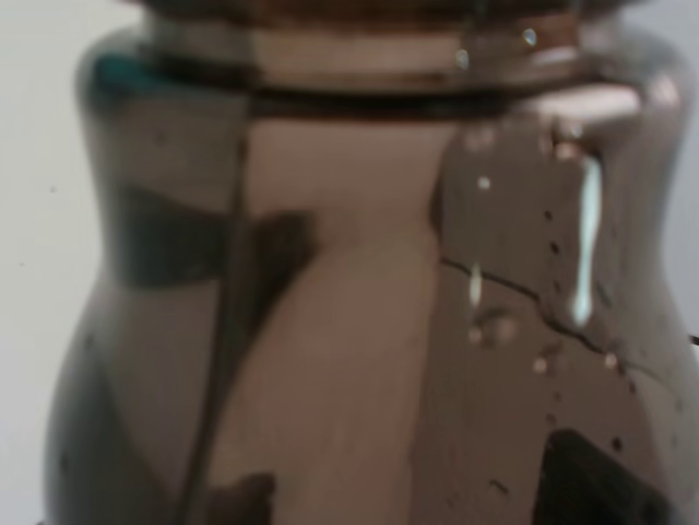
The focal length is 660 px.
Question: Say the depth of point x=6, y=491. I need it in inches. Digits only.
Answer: 10.3

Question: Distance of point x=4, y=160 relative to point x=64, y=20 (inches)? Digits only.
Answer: 2.0

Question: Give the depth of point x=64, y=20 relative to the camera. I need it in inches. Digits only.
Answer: 8.9

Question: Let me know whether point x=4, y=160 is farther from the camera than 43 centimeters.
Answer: Nope.

